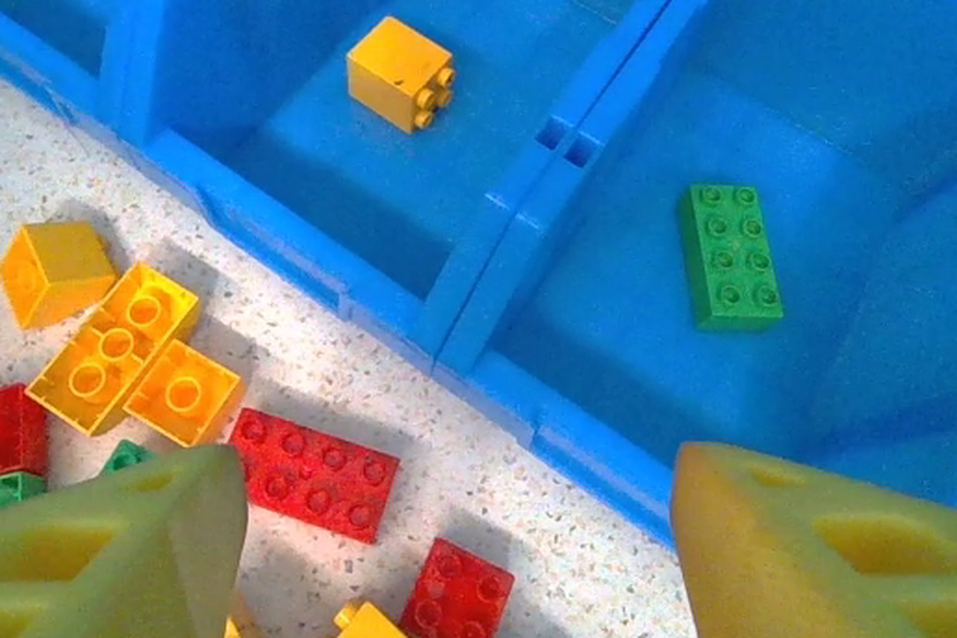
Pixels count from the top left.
[request] From which side of the photo should a sideways-moving cover start so that the yellow-orange cube at 401,73 stays visible longer than the green eight-stud brick at 731,255, left or right?
[reply] Right
[request] Reading the picture as a north-up map, is the green eight-stud brick at 731,255 further south than the yellow-orange cube at 401,73?
[reply] Yes
[request] If the green eight-stud brick at 731,255 tows the yellow-orange cube at 401,73 behind it, which way is the pair heading in the image, left or right?
[reply] Right
